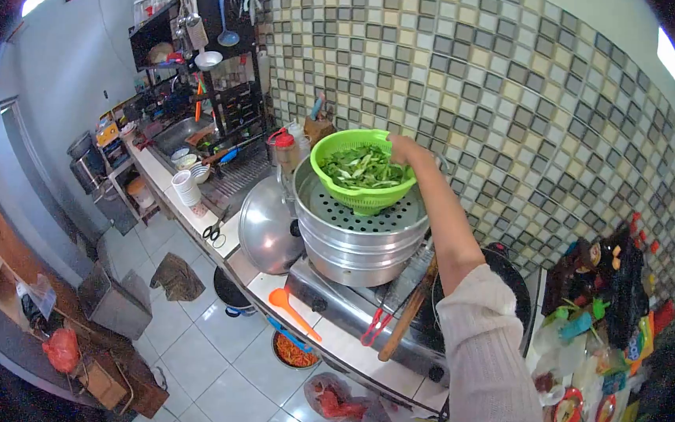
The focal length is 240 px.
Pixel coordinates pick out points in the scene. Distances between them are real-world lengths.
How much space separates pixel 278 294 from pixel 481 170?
76.2 cm

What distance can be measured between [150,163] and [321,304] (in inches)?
85.14

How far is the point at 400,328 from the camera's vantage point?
1.985ft

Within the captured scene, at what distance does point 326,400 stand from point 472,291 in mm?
1074

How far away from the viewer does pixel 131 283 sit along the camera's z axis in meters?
1.49

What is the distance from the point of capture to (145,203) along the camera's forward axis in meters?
1.69

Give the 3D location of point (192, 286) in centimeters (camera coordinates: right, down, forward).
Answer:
(-103.0, 54.2, 144.9)

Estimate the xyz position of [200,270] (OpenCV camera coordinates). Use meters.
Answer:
(-0.999, 0.437, 1.532)

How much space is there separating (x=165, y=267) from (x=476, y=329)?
2.09 m

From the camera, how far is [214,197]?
0.85 m

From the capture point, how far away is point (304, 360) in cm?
116.5

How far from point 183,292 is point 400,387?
153.4 cm

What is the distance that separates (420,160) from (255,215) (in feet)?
1.64

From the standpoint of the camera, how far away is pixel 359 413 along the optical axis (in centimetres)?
95.2

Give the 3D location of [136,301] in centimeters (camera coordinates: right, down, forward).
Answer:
(-162.3, 73.9, 134.9)

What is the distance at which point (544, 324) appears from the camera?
0.48m

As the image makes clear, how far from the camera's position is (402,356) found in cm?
58.7

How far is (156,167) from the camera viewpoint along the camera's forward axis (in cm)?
176.4
